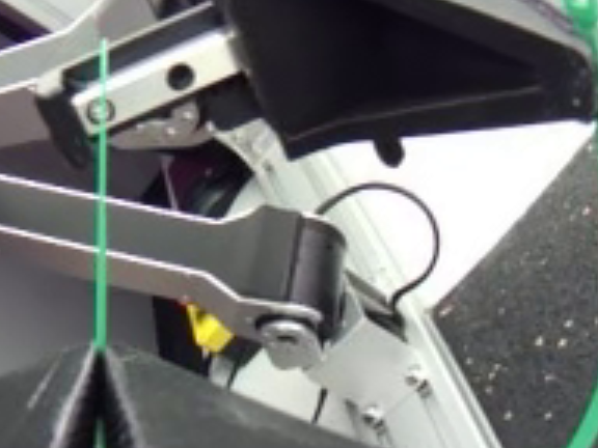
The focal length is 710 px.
Looking at this photo, is the surface at (446, 387) or the surface at (434, 213) farther from where the picture was taken?
=> the surface at (434, 213)
Hey, which is nearer the camera, the surface at (7, 402) or the surface at (313, 107)?
=> the surface at (7, 402)
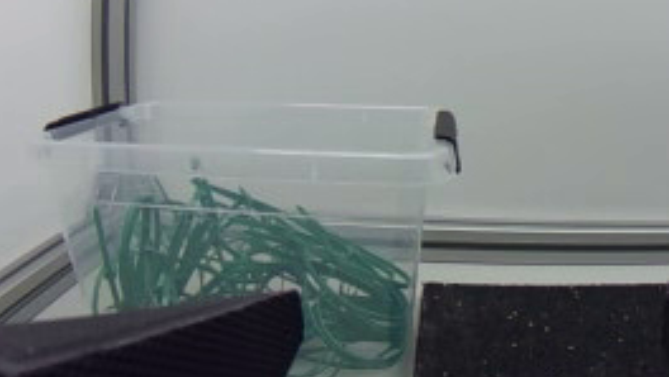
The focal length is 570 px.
Looking at this photo, is the bin at pixel (254, 234) or the surface at (508, 304) farther from where the picture was taken?
=> the surface at (508, 304)
Hey, which is nearer the camera, the surface at (335, 21) or the surface at (500, 337)?
=> the surface at (500, 337)
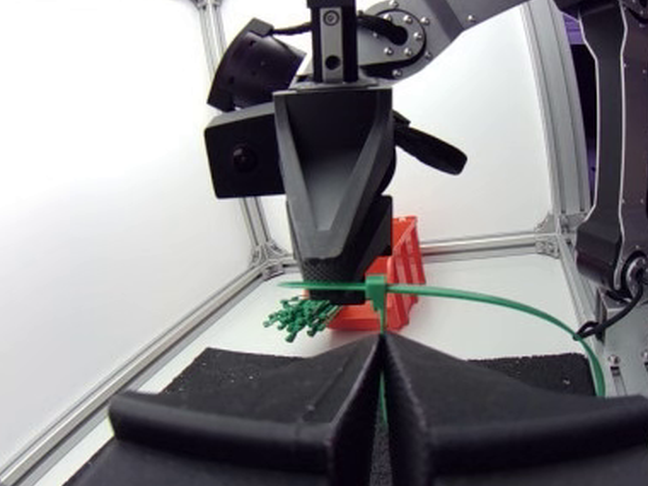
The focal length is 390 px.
Looking at this photo, is the surface at (352, 130) or the surface at (104, 36) farther from where the picture was taken?
=> the surface at (104, 36)
Hey, which is nearer the camera, the surface at (435, 81) or the surface at (120, 398)?
=> the surface at (120, 398)
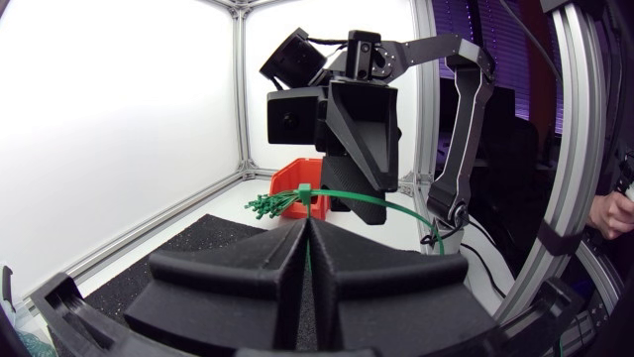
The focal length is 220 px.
Looking at this photo, is the surface at (208, 185) or the surface at (162, 65) farther from where the picture was taken?
=> the surface at (208, 185)
Hey, which is nearer the camera, the surface at (388, 229) or the surface at (247, 180)?
=> the surface at (388, 229)
